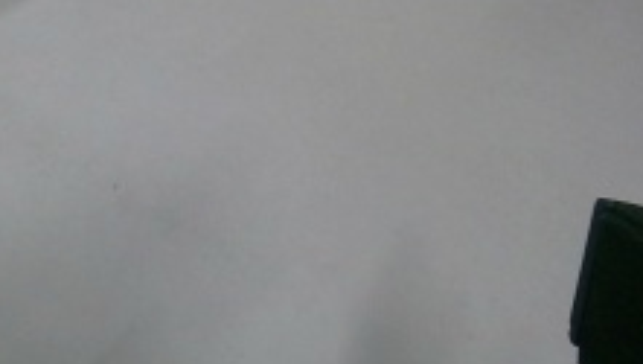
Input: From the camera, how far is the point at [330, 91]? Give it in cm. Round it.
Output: 19
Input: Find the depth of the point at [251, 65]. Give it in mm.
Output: 193
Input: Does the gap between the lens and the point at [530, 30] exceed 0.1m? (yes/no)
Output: yes
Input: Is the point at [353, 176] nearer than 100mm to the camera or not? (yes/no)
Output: no
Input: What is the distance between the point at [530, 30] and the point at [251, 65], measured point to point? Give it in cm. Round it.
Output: 11
